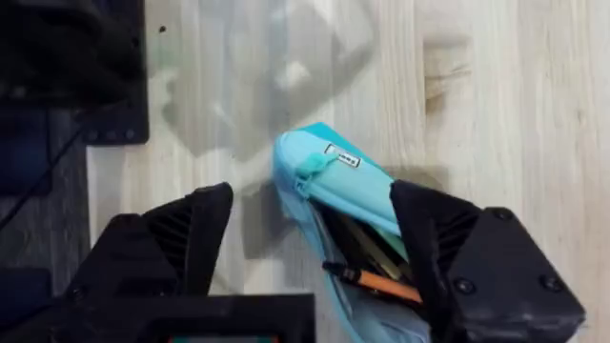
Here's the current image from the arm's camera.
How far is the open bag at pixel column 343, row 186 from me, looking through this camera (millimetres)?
That's 272 millimetres.
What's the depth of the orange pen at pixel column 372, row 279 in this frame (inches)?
It's about 10.8 inches away.
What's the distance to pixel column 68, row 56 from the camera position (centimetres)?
Maybe 14.3 centimetres.
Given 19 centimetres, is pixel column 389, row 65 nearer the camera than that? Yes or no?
no
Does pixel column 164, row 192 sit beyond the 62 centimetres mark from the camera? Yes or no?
no
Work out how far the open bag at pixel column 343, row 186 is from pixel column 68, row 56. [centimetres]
Just about 19.0 centimetres.
